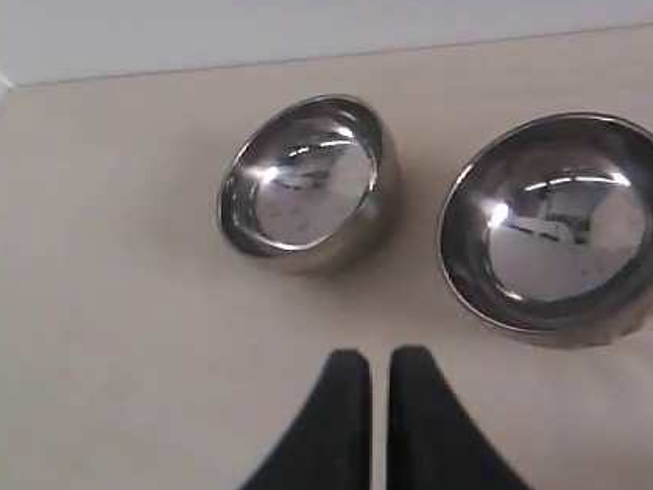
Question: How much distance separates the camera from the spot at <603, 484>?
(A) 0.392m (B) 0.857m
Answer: A

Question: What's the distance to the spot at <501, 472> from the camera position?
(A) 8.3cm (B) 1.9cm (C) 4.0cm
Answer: A

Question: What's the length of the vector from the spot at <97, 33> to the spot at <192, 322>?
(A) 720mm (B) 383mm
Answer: B

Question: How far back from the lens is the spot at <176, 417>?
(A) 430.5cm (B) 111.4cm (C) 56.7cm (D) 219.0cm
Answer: C

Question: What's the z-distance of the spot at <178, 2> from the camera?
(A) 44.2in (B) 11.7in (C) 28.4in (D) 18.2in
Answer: C

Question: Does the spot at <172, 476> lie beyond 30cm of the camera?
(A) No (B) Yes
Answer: B

